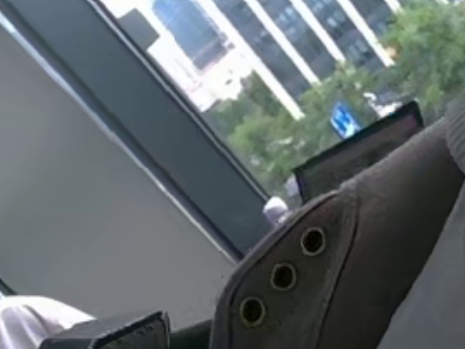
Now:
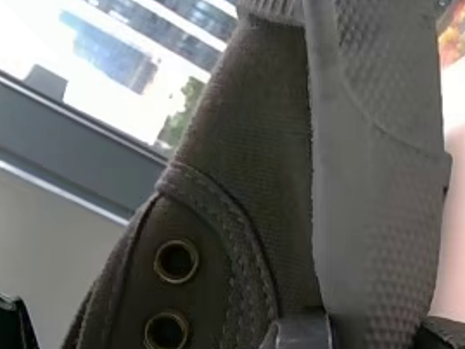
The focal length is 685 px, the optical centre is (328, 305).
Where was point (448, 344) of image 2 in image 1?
on the gripper
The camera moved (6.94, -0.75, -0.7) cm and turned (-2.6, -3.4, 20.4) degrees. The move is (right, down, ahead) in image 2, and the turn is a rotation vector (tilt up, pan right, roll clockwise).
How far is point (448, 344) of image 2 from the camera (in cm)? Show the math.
Match in image 1: it moves with the camera, so can't triangulate
Estimated depth ≈ 8.7 cm
